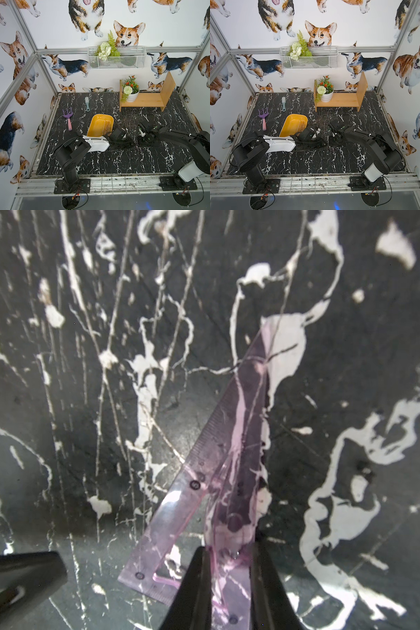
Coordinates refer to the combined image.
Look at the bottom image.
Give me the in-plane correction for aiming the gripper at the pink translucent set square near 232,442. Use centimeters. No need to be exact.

Left: 0 centimetres, then up: 5 centimetres

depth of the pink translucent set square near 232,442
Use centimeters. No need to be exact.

8 centimetres

